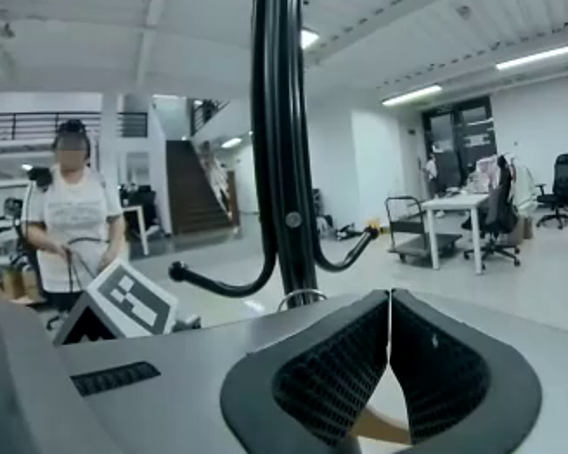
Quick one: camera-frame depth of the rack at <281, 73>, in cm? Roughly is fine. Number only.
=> 20
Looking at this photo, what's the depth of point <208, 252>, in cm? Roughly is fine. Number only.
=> 543
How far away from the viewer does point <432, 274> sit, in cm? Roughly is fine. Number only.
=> 254
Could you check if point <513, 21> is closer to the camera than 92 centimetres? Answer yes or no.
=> No.
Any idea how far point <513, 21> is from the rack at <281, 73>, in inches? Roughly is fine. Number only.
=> 151
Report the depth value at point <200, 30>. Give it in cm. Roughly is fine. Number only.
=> 253
